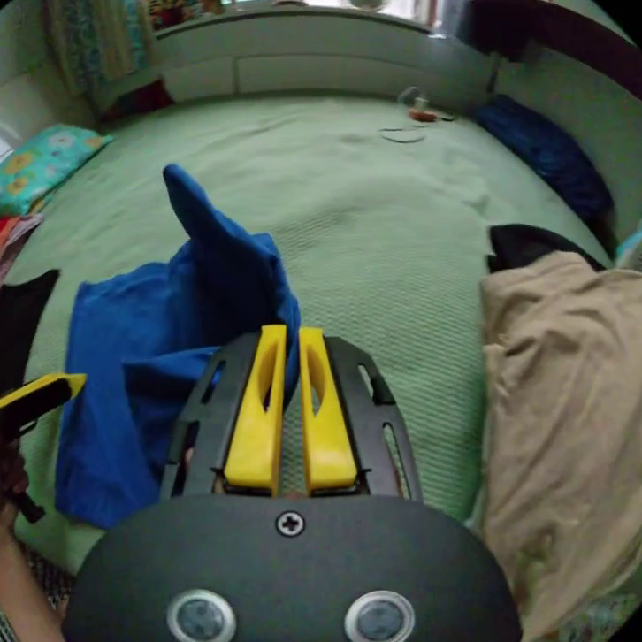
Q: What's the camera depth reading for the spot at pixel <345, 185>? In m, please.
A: It's 0.474 metres away.
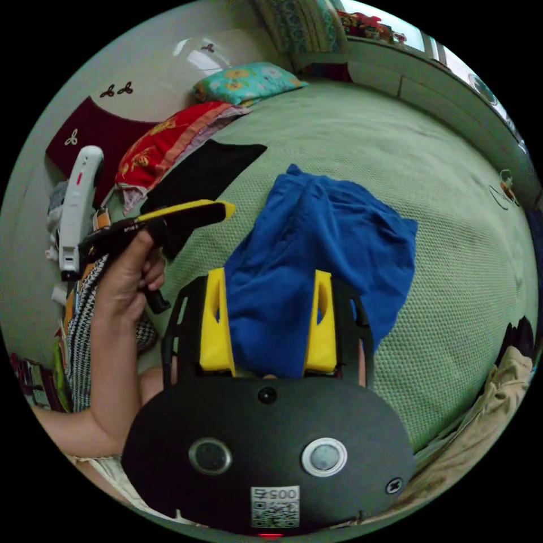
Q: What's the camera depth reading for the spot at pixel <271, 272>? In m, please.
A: It's 0.229 metres away.
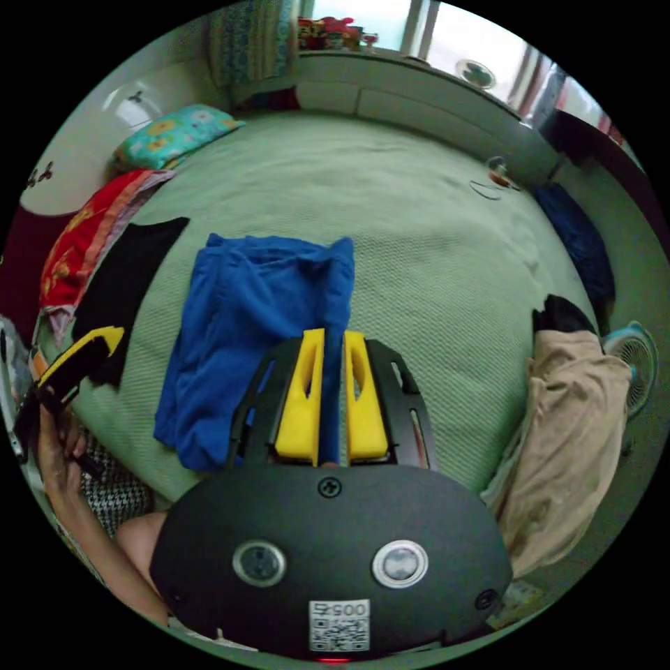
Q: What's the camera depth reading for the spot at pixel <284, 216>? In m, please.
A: It's 0.340 metres away.
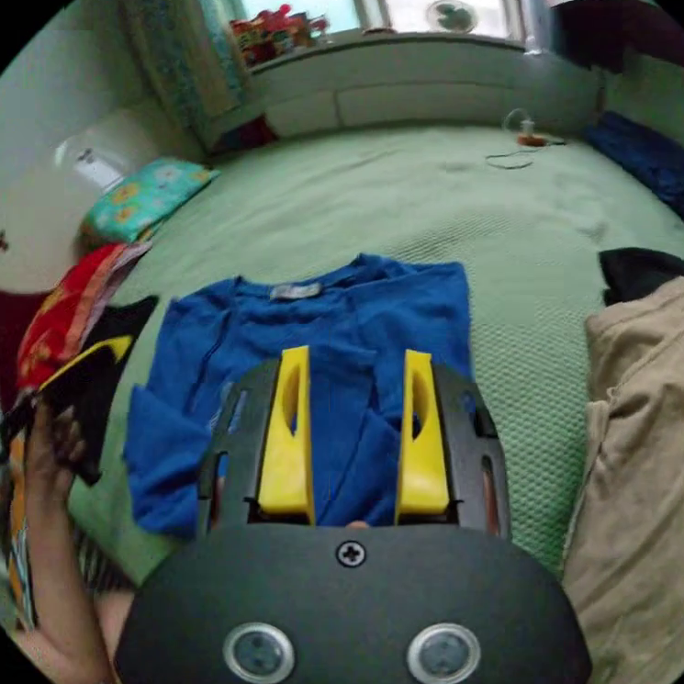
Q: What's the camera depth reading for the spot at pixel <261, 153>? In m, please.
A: It's 1.167 metres away.
